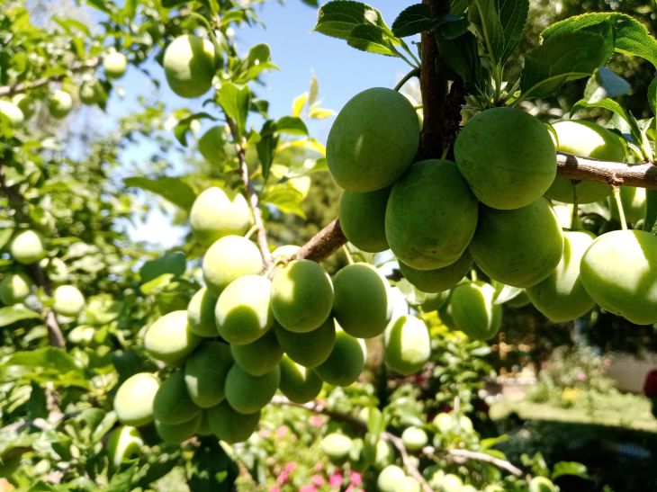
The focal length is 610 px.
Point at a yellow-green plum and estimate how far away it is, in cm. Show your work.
Location: (430, 215)
Edge pixels: (421, 269), (439, 159)
Span in the image = √((439 − 421)² + (269 − 159)²) = 111 px
Real span ≈ 4.1 cm
Depth = focal length × real span / span in the image = 610 × 4.1 / 111 = 22.5 cm
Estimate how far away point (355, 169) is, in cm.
23.3
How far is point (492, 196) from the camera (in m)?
0.22
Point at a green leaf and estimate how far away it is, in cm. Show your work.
Location: (562, 62)
Edge pixels: (520, 84), (605, 40)
Span in the image = √((605 − 520)² + (84 − 40)²) = 96 px
Real span ≈ 3.4 cm
Depth = focal length × real span / span in the image = 610 × 3.4 / 96 = 21.6 cm
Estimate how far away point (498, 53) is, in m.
0.24
